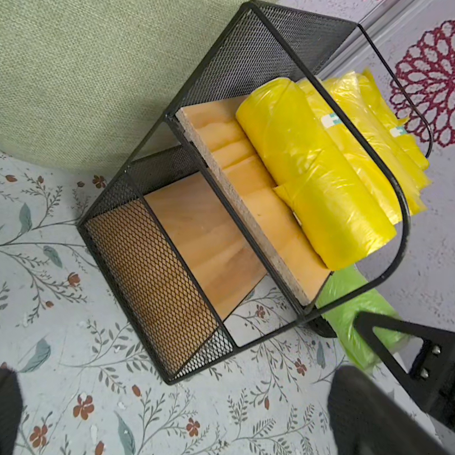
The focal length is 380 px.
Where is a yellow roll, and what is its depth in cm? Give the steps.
Location: (343, 220)
Endpoints: (254, 91), (366, 255)
Span in pixels = sqrt((366 - 254)^2 + (255 - 91)^2) = 199 px
Actual span ≈ 13.2 cm
Depth = focal length * actual span / span in pixels = 380 * 13.2 / 199 = 25.2 cm
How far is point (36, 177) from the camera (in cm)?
36.0
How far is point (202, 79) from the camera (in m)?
0.255
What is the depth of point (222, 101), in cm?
30.5
